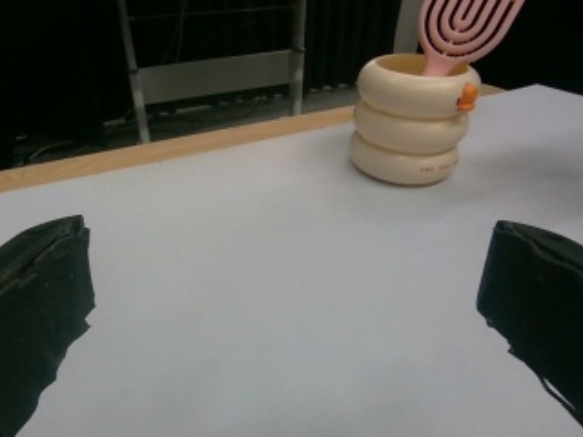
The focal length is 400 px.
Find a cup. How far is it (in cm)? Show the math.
Pixel: (412, 108)
Edges: (357, 107), (465, 132)
Span in the image = √((465 - 357)² + (132 - 107)²) = 111 px
True span ≈ 9.5 cm
Distance = focal length · true span / span in the image = 400 · 9.5 / 111 = 34.2 cm
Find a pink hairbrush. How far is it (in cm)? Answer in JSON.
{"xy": [463, 24], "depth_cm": 32.1}
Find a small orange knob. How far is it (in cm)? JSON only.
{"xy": [465, 102], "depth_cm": 31.6}
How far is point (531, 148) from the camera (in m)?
0.43
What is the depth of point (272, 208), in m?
0.34
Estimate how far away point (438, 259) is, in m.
0.28
